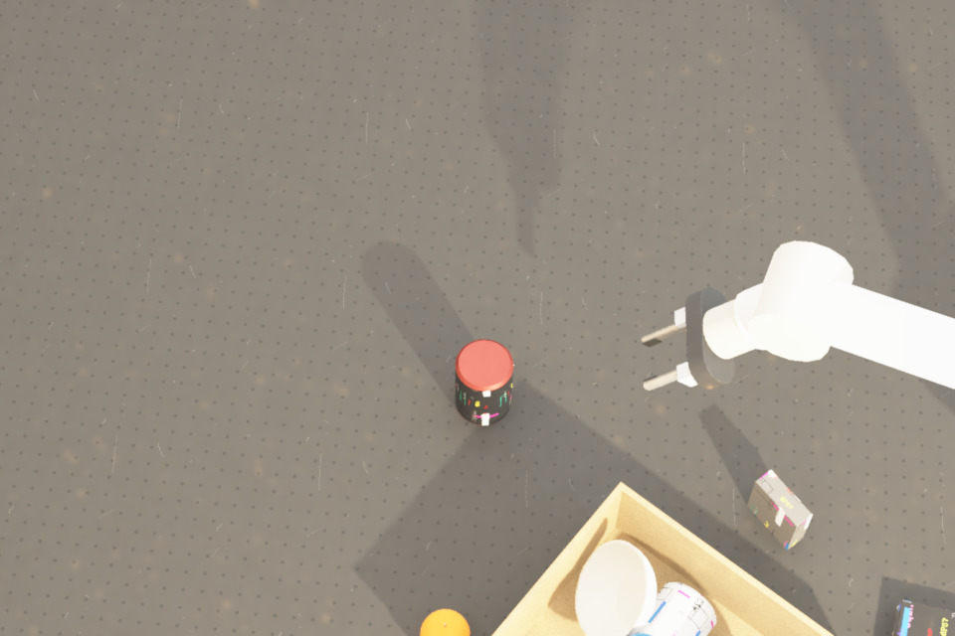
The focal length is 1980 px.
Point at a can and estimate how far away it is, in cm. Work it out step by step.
Position in the image: (483, 382)
Opposite edges: (456, 380), (511, 383)
Apparent size = sqrt((511 - 456)^2 + (383 - 380)^2) = 55 px
Real size ≈ 7.0 cm
Distance from the camera = focal length * real size / apparent size = 1980 * 7.0 / 55 = 252.0 cm
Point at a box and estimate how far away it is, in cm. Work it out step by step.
Position in the image: (779, 510)
Opposite edges: (755, 482), (803, 536)
Apparent size = sqrt((803 - 755)^2 + (536 - 482)^2) = 72 px
Real size ≈ 9.1 cm
Distance from the camera = focal length * real size / apparent size = 1980 * 9.1 / 72 = 250.2 cm
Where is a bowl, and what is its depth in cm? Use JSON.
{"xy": [615, 590], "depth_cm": 244.4}
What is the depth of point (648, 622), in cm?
239.3
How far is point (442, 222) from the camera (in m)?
2.74
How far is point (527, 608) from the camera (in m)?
2.37
